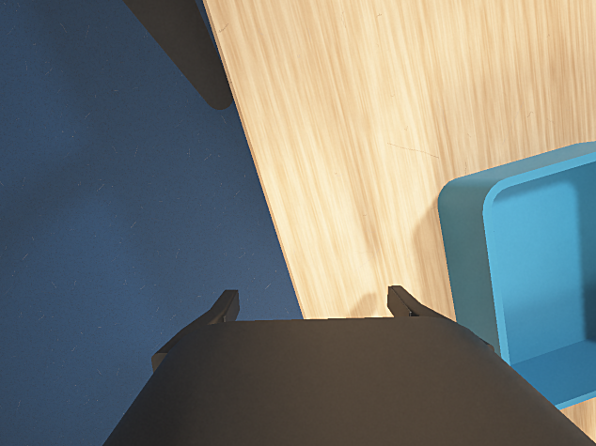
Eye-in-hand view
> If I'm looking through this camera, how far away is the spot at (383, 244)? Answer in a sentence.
The spot at (383, 244) sits 0.175m from the camera.
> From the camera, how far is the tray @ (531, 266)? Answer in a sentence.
Along the camera's viewing axis, the tray @ (531, 266) is 0.187m out.
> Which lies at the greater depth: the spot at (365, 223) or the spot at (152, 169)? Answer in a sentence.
Looking at the spot at (365, 223) and the spot at (152, 169), the one further back is the spot at (152, 169).
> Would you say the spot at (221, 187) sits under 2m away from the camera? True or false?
True
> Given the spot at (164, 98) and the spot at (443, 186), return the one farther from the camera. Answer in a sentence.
In terms of distance to the camera, between the spot at (164, 98) and the spot at (443, 186) the larger belongs to the spot at (164, 98).
